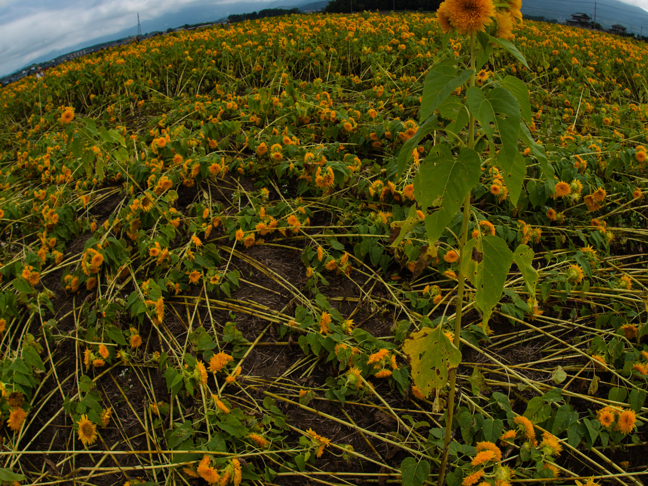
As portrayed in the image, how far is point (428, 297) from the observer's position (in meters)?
2.45

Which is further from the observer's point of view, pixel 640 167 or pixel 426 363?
pixel 640 167

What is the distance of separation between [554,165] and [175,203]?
254cm

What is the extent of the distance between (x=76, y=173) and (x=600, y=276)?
374cm

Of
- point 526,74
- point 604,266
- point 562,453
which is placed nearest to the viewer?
point 562,453

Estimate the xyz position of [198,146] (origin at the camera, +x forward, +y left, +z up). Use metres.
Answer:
(3.73, 0.91, 0.71)

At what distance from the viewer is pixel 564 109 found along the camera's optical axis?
4.72m

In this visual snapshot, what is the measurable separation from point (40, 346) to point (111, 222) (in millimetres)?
866

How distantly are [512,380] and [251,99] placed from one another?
3.18 m

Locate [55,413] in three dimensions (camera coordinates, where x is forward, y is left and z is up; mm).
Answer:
(2359, 1205, -780)

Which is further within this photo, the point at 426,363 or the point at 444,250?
the point at 444,250

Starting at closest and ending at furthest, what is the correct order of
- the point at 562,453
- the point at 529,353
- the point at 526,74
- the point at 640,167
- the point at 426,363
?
the point at 426,363 < the point at 562,453 < the point at 529,353 < the point at 640,167 < the point at 526,74

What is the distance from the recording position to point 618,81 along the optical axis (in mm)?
6038

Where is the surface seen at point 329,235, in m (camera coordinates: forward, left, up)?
(2.86, -0.04, 0.04)

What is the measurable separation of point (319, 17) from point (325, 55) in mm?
3505

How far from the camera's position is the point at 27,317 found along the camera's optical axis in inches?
113

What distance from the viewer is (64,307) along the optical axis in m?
2.86

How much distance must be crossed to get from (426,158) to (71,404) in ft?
6.16

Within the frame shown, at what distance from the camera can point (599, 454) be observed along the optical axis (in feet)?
5.47

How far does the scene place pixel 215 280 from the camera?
2.62 metres

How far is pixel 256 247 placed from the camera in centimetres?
301

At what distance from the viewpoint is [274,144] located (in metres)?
3.50

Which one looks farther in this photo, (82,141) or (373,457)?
(82,141)
